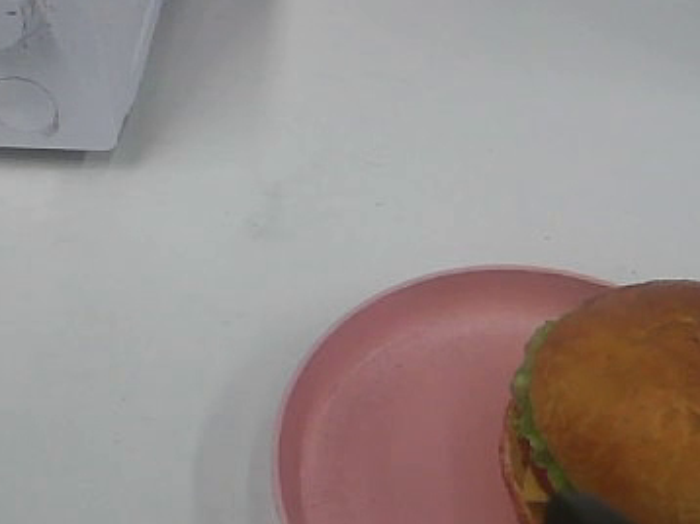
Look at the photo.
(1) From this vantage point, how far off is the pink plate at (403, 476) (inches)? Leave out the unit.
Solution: 15.2
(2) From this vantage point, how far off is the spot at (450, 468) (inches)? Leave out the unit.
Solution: 15.3
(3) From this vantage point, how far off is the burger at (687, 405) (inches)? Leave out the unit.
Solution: 11.8
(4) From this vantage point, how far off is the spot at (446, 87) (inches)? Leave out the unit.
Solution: 23.0
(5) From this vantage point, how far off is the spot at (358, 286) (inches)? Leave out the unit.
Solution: 18.5
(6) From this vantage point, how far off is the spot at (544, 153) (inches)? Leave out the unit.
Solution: 21.4
